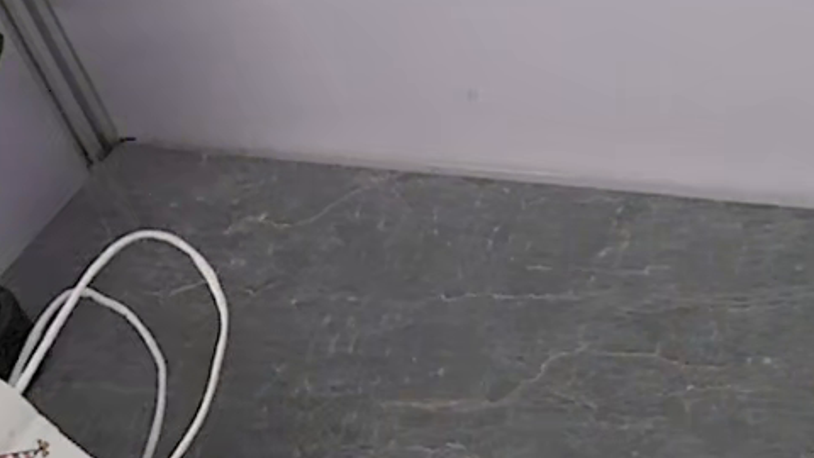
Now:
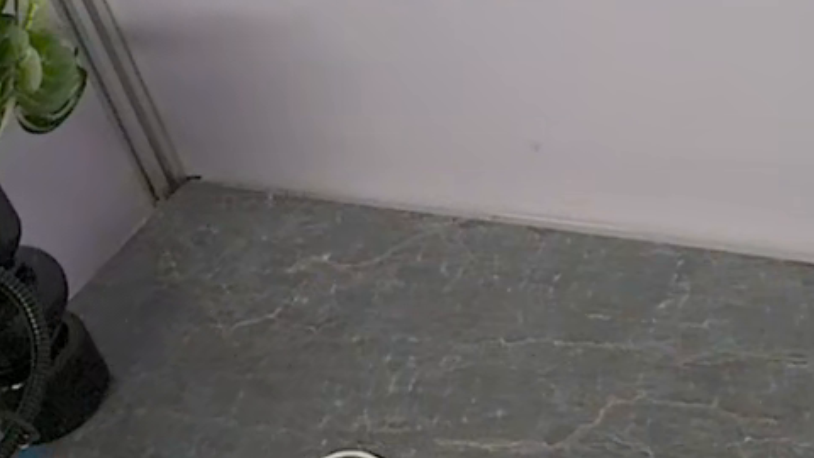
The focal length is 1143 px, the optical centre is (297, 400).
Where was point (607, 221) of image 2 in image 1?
[545, 168]
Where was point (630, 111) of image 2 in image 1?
[562, 54]
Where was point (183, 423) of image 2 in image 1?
[122, 396]
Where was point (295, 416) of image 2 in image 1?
[235, 384]
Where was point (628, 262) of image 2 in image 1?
[567, 209]
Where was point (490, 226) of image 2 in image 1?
[428, 178]
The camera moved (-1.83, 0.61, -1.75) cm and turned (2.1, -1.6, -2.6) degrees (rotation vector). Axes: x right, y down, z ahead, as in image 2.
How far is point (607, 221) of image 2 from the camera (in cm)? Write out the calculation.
Match in image 1: (545, 168)
Lens distortion: small, but non-square pixels can throw off triangulation
Depth ~ 76.9 cm
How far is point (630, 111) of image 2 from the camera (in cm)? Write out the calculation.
Match in image 1: (562, 54)
Lens distortion: small, but non-square pixels can throw off triangulation
Depth ~ 70.3 cm
